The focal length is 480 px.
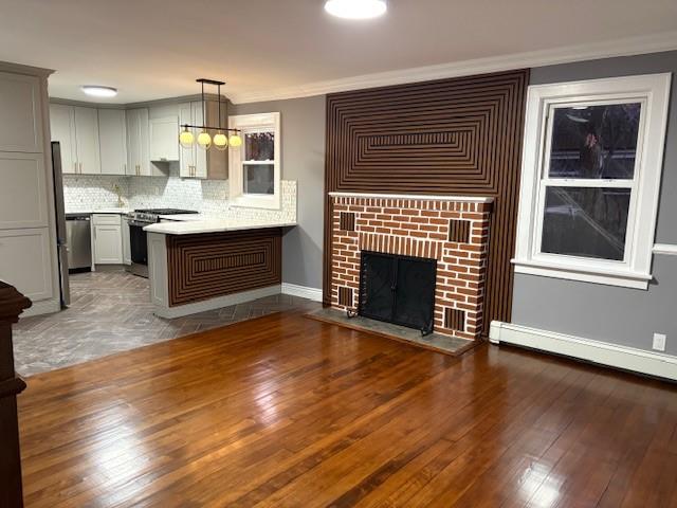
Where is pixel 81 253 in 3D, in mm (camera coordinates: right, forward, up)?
(-3751, 7051, 8)

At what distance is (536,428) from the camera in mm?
2859

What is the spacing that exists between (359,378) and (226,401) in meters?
0.97

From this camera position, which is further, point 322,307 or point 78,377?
point 322,307

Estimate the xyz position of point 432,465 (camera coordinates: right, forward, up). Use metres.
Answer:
(0.48, 2.45, -1.07)

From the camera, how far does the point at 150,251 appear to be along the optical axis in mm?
4930

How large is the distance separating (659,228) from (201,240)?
4106 millimetres

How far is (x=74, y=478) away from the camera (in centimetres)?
226

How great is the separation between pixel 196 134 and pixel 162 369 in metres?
3.73

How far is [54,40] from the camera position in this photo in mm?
3766

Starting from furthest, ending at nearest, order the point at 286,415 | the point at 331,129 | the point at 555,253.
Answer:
the point at 331,129, the point at 555,253, the point at 286,415

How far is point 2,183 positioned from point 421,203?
3.98m

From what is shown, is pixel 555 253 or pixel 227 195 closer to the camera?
pixel 555 253

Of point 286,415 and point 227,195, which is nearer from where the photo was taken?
point 286,415

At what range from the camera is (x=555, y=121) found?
13.1 feet

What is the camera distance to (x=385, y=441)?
2.67 metres

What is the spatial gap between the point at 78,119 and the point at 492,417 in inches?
278

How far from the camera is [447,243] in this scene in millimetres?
4480

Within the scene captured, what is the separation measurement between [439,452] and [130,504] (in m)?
1.52

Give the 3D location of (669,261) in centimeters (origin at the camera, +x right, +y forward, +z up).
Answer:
(240, 351, -6)

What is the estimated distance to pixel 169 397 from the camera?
3150 mm

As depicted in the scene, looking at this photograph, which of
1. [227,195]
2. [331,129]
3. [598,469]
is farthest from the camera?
[227,195]

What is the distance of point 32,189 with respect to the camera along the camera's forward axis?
4.77m
